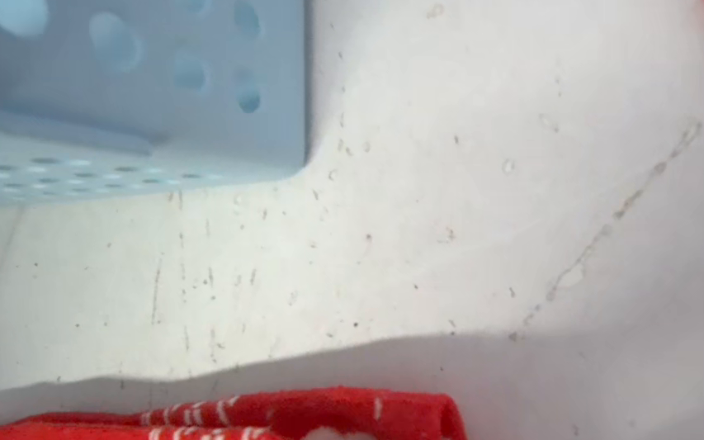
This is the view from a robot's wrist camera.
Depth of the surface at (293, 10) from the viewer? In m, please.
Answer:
0.151
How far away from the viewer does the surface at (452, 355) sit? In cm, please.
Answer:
12.5
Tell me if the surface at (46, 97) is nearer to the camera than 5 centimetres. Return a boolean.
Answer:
false
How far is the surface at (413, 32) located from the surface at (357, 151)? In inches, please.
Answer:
1.2
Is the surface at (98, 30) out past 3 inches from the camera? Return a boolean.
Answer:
true
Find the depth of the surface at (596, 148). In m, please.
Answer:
0.110
